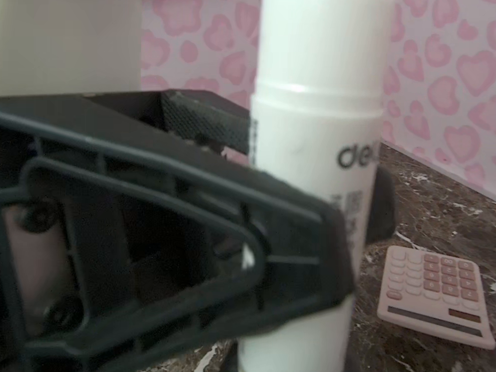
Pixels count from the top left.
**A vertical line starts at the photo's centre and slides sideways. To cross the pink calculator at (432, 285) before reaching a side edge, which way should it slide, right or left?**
Right.

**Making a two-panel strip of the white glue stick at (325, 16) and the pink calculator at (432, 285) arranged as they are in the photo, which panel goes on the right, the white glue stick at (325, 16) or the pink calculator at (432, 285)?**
The pink calculator.

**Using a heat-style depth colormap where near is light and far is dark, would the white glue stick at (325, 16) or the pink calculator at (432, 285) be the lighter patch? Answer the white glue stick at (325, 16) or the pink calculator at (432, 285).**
The white glue stick.

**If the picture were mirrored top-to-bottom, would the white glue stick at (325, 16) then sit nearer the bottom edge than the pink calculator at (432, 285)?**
Yes.

